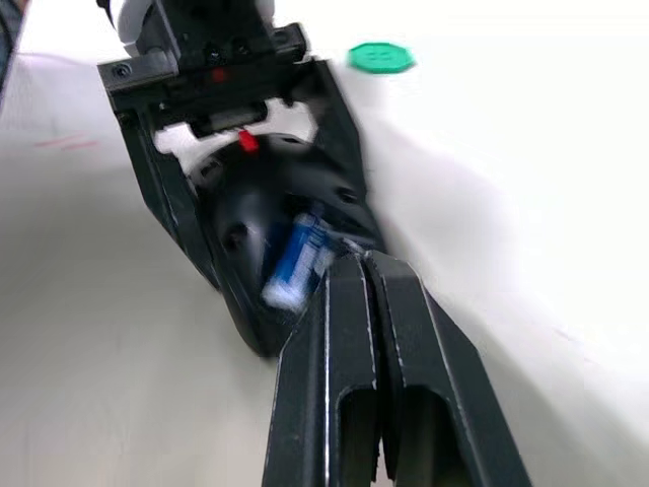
<question>How far from the camera would you say the spot at pixel (563,328) is? Answer in metres. Round it.</question>
<answer>0.14 m</answer>
<question>How far from the camera would you say the silver-and-blue battery at (296,260) is? Answer in metres. Round it.</question>
<answer>0.13 m</answer>
<question>How far from the camera would you say the spot at pixel (268,160) is? Answer in metres. Round it.</question>
<answer>0.15 m</answer>
<question>How far from the camera would you say the spot at pixel (400,89) is? Answer in metres. Round it.</question>
<answer>0.26 m</answer>
<question>How far from the camera would you say the spot at pixel (244,46) is? Answer in metres. Round it.</question>
<answer>0.15 m</answer>
<question>How far from the camera would you say the spot at pixel (407,219) is? Answer in metres. Round it.</question>
<answer>0.18 m</answer>
<question>Estimate the real-world distance between the silver-and-blue battery at (296,260) and the spot at pixel (251,334). Answer in metres. Round it.</question>
<answer>0.03 m</answer>
